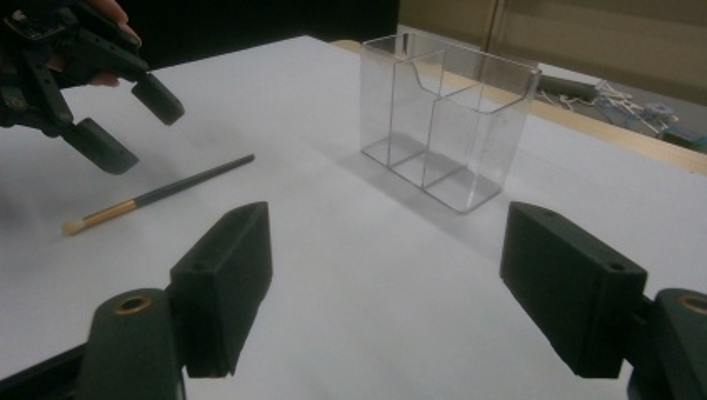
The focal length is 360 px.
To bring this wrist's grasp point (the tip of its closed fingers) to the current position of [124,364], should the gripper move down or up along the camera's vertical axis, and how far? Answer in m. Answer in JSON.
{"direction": "down", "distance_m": 0.016}

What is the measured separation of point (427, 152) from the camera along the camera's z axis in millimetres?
282

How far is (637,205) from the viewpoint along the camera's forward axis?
29.7cm

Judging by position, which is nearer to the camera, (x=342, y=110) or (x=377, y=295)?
(x=377, y=295)

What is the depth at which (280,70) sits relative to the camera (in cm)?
51.6

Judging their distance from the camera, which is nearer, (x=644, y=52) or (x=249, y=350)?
(x=249, y=350)

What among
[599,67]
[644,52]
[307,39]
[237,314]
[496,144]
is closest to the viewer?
[237,314]

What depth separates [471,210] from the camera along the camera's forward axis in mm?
286

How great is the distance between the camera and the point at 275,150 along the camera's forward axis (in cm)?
35.5

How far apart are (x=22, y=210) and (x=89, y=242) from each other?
0.254 feet

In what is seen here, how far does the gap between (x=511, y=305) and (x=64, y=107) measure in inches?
11.98

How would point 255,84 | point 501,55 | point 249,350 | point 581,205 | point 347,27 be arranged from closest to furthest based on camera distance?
point 249,350, point 581,205, point 255,84, point 347,27, point 501,55

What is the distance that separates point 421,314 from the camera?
0.706ft

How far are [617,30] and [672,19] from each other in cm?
15.6

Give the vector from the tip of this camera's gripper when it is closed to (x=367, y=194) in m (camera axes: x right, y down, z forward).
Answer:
(0.003, -0.011, 0.192)

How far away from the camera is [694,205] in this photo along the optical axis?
298 millimetres

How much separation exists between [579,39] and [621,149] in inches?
56.10

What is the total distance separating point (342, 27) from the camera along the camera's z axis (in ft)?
3.90

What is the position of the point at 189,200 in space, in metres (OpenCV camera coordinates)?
(-0.134, 0.001, 0.295)

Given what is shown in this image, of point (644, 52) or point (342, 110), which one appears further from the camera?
point (644, 52)

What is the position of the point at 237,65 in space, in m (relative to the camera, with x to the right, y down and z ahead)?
(-0.170, -0.197, 0.532)

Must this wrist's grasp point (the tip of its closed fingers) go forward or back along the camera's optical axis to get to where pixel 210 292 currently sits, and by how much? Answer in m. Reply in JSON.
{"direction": "back", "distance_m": 0.046}

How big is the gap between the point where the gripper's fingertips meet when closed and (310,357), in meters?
0.12

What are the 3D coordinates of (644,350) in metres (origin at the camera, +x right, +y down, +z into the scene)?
(0.051, 0.026, 0.063)

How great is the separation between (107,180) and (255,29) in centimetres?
85.2

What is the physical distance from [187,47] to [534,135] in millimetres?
896

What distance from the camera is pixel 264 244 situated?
0.09 m
